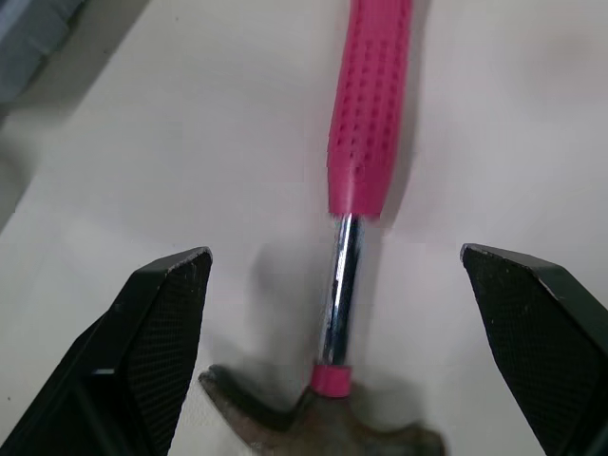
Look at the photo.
[request] Give me the depth of the spot at pixel (389, 56).
[reply] around 0.111 m
[request] Farther one, the spot at pixel (139, 440) or the spot at pixel (309, 332)?
[reply] the spot at pixel (309, 332)
[request] Need depth of the spot at pixel (456, 225) from the camera.
[reply] around 0.110 m
[request] Compute the depth of the spot at pixel (389, 380) in camera coordinates.
[reply] around 0.105 m
